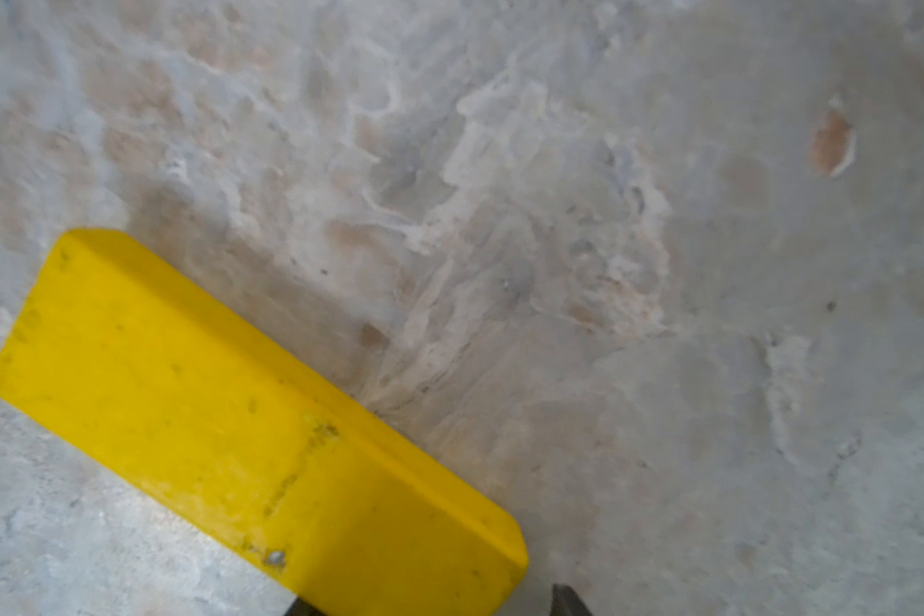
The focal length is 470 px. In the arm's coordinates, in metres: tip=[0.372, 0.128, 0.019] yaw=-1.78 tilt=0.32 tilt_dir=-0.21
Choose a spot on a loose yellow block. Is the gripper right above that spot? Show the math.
Loose yellow block: pixel (246, 433)
Where the gripper would land: (433, 589)
Gap right in the picture ~ -0.031 m
Gap up in the picture ~ 0.039 m
Picture right, in the arm's axes = (cos(yaw), sin(yaw)) = (cos(-1.78), sin(-1.78)) = (-0.208, -0.978)
Picture up, in the arm's axes = (-sin(yaw), cos(yaw)) = (0.978, -0.208)
Move = gap right * picture right + gap up * picture up = -0.031 * (-0.208, -0.978) + 0.039 * (0.978, -0.208) = (0.045, 0.022) m
Goal = tip + move = (0.372, 0.128) + (0.045, 0.022) = (0.417, 0.150) m
Distance to move = sqrt(0.045**2 + 0.022**2) = 0.050 m
Lined up (within 0.02 m)? 0.050 >= 0.02, so no
